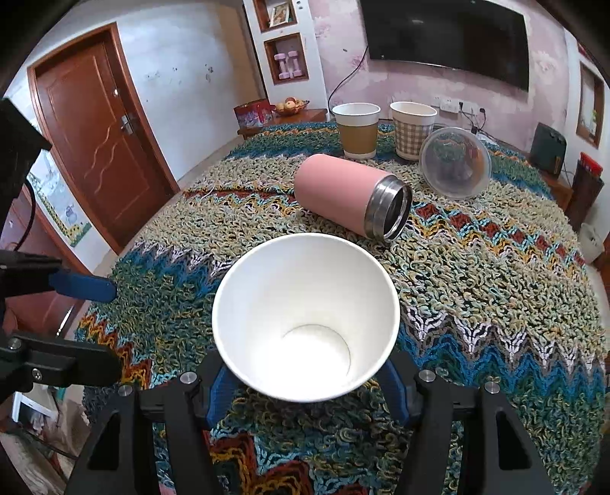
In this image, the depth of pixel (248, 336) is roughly 11 centimetres.
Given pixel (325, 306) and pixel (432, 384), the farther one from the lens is pixel (325, 306).
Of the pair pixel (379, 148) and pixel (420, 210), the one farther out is pixel (379, 148).
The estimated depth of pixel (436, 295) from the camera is 17 centimetres.
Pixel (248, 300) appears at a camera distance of 12 centimetres.
